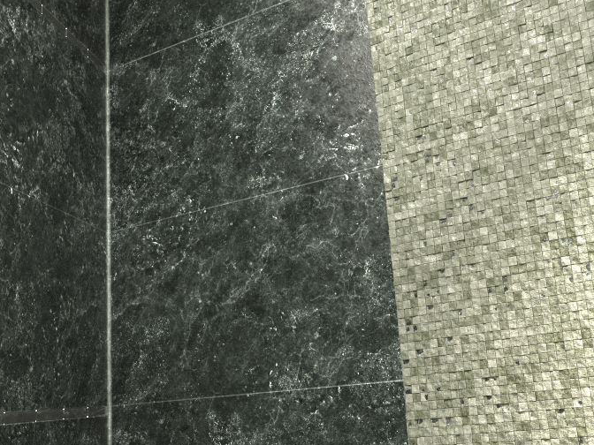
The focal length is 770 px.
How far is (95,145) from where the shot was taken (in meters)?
2.56

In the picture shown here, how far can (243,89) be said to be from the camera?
232cm

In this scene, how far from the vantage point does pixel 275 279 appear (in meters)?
2.15

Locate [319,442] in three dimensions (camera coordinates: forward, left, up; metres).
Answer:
(1.99, -0.06, -0.56)

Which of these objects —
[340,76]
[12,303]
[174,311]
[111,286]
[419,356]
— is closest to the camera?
[419,356]

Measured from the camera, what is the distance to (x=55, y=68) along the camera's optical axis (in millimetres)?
2324

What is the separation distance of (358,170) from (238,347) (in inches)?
23.9

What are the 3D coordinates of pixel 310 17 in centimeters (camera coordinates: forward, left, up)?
(221, -4, 59)

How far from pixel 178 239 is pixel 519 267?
1.09 metres

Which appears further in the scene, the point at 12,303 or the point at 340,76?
the point at 340,76

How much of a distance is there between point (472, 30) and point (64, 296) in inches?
52.4

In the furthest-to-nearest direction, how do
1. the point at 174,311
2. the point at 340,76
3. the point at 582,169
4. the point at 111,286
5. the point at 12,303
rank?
the point at 111,286 → the point at 174,311 → the point at 340,76 → the point at 12,303 → the point at 582,169

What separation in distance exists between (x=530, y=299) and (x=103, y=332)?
138 centimetres

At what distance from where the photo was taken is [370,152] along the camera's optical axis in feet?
6.63

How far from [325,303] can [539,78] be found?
0.79m

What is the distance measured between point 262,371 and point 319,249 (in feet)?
1.22

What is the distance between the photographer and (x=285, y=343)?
2098 millimetres

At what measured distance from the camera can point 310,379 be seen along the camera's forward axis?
203 centimetres

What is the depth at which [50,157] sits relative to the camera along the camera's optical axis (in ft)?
7.37

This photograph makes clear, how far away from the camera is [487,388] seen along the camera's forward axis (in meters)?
1.73

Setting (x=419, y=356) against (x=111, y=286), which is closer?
(x=419, y=356)

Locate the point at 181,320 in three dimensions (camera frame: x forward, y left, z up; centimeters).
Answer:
(234, 34, -29)

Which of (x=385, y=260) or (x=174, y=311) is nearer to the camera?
(x=385, y=260)
